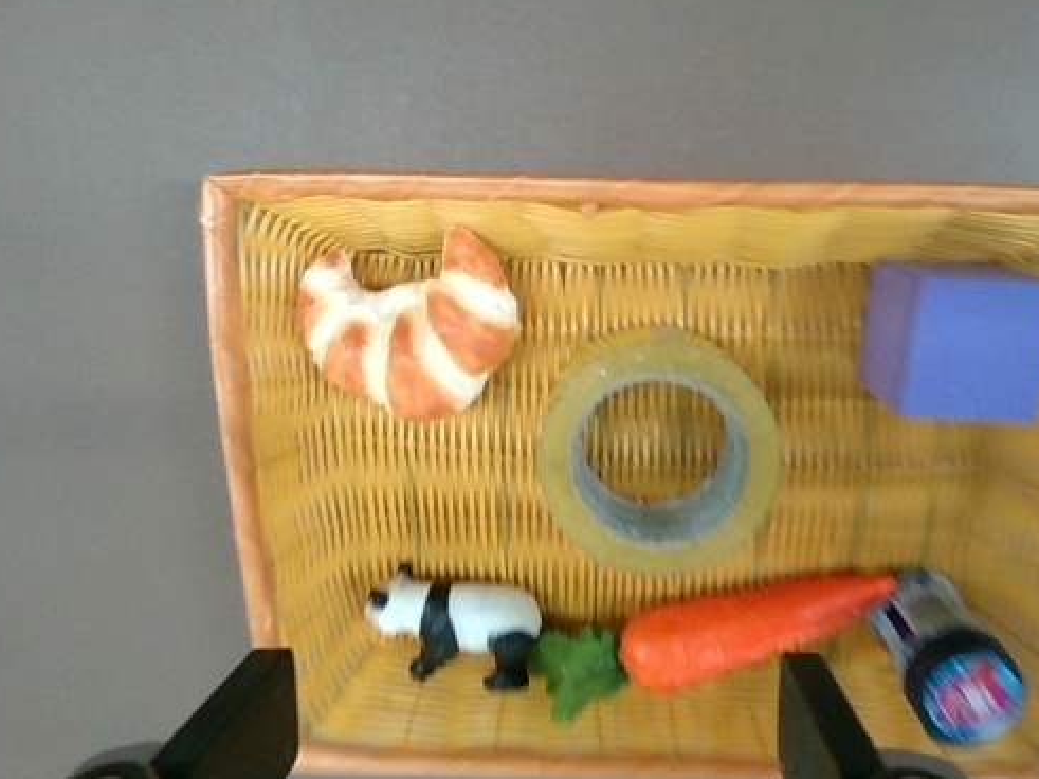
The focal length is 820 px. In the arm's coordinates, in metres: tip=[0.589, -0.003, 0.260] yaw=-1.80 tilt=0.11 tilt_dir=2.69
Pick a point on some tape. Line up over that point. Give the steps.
Tape: pixel (701, 528)
Going straight down, the gripper lands at: (576, 438)
Error right in the image ≈ 0.056 m
Error up in the image ≈ -0.047 m
Image right, in the arm's axes = (cos(yaw), sin(yaw)) = (cos(-1.80), sin(-1.80)) = (-0.227, -0.974)
Image up, in the arm's axes = (-sin(yaw), cos(yaw)) = (0.974, -0.227)
Move = error right × image right + error up × image up = 0.056 × (-0.227, -0.974) + (-0.047) × (0.974, -0.227) = (-0.058, -0.044) m
Target = tip + move = (0.589, -0.003) + (-0.058, -0.044) = (0.531, -0.047) m
Distance to move = √((-0.058)² + (-0.044)²) = 0.073 m
Lined up to begin with (within 0.02 m)? 0.073 ≥ 0.02, so no
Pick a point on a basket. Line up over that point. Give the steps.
Basket: pixel (343, 492)
Going straight down, the gripper lands at: (576, 438)
Error right in the image ≈ -0.124 m
Error up in the image ≈ -0.039 m
Image right, in the arm's axes = (cos(yaw), sin(yaw)) = (cos(-1.80), sin(-1.80)) = (-0.227, -0.974)
Image up, in the arm's axes = (-sin(yaw), cos(yaw)) = (0.974, -0.227)
Move = error right × image right + error up × image up = -0.124 × (-0.227, -0.974) + (-0.039) × (0.974, -0.227) = (-0.010, 0.130) m
Target = tip + move = (0.589, -0.003) + (-0.010, 0.130) = (0.579, 0.127) m
Distance to move = √((-0.010)² + 0.130²) = 0.130 m
Lined up to begin with (within 0.02 m)? 0.130 ≥ 0.02, so no
